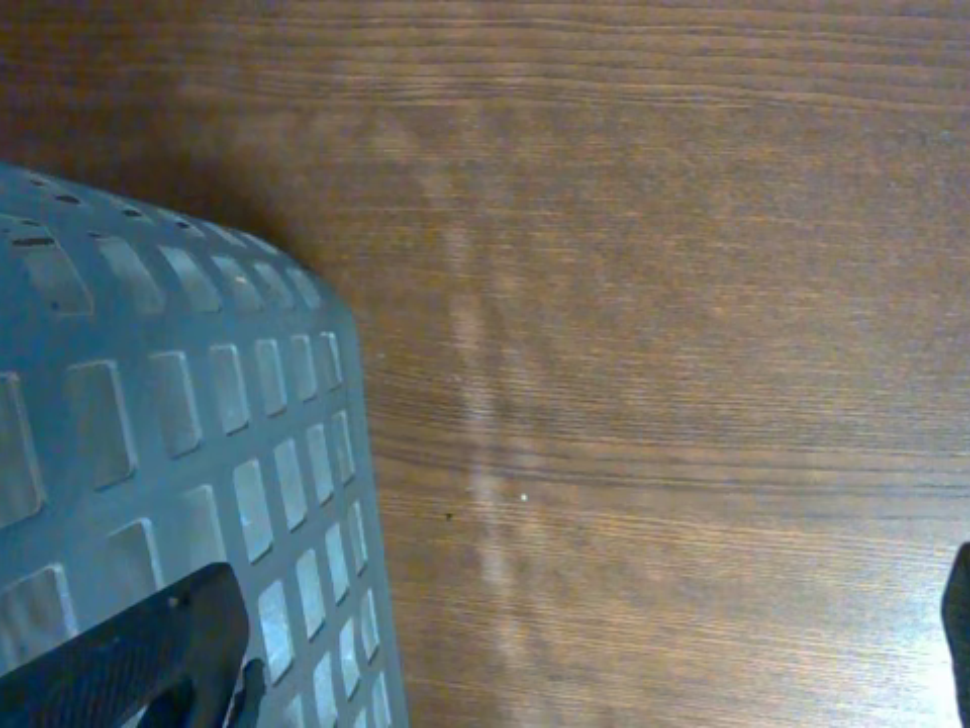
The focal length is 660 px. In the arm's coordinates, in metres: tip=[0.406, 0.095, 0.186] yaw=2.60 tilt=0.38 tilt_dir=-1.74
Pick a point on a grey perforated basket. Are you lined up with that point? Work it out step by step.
Grey perforated basket: at (148, 415)
Going straight down, the gripper lands at: (641, 396)
Error right in the image ≈ -0.107 m
Error up in the image ≈ 0.015 m (as if seen from straight overhead; perspective puts the point's pixel below the landing spot)
Image right, in the arm's axes = (cos(yaw), sin(yaw)) = (cos(2.60), sin(2.60)) = (-0.857, 0.516)
Image up, in the arm's axes = (-sin(yaw), cos(yaw)) = (-0.516, -0.857)
Move = error right × image right + error up × image up = -0.107 × (-0.857, 0.516) + 0.015 × (-0.516, -0.857) = (0.084, -0.068) m
New position = tip + move = (0.406, 0.095) + (0.084, -0.068) = (0.490, 0.027) m
Length of the move = √(0.084² + (-0.068)²) = 0.108 m
Lined up (within 0.02 m)? 0.108 ≥ 0.02, so no
